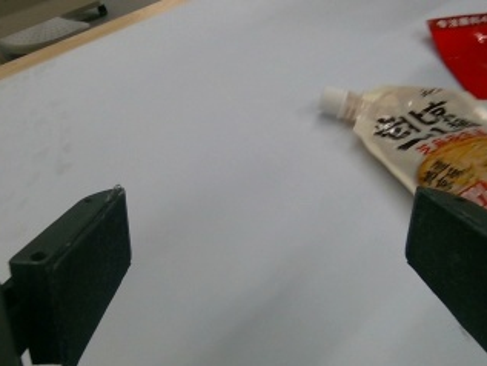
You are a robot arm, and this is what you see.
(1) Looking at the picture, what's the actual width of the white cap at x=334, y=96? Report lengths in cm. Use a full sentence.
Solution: The width of the white cap at x=334, y=96 is 1.8 centimeters.
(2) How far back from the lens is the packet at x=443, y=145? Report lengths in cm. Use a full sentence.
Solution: The packet at x=443, y=145 is at a depth of 19.3 centimeters.
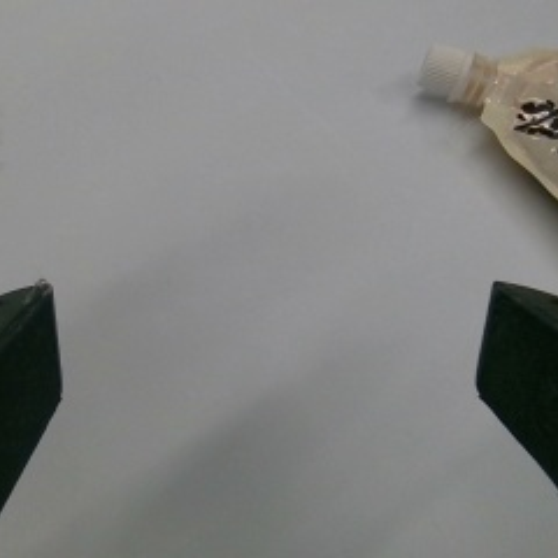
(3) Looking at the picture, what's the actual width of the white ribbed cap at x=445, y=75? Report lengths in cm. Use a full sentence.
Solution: The width of the white ribbed cap at x=445, y=75 is 1.9 centimeters.
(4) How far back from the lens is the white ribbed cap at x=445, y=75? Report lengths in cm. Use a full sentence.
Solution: The white ribbed cap at x=445, y=75 is at a depth of 20.4 centimeters.
